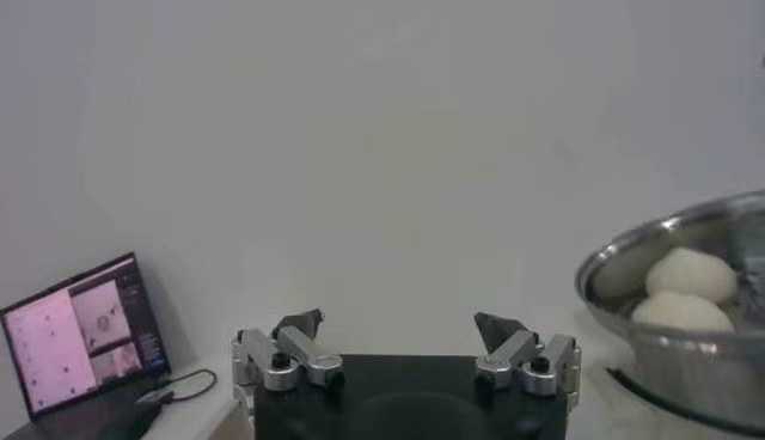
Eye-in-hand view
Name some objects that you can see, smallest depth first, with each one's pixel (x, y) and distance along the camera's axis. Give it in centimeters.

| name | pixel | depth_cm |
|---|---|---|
| stainless steel bowl | [718, 377] | 24.8 |
| white bun | [667, 309] | 33.4 |
| white bun | [687, 272] | 39.4 |
| black laptop | [84, 348] | 80.2 |

